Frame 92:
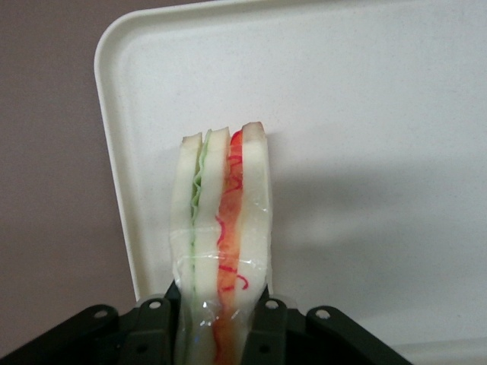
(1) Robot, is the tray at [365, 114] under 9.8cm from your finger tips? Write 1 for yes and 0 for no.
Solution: 0
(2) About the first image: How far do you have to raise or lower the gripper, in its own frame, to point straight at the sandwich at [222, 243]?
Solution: 3.4cm up
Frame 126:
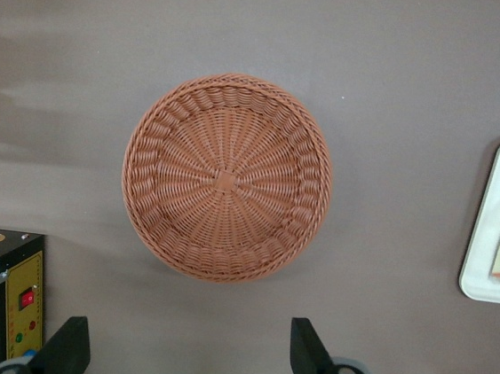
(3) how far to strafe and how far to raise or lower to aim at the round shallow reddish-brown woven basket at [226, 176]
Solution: 2.6cm to the right; 4.7cm up
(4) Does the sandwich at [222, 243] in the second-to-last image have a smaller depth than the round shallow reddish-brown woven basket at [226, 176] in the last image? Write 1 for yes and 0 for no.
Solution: 1
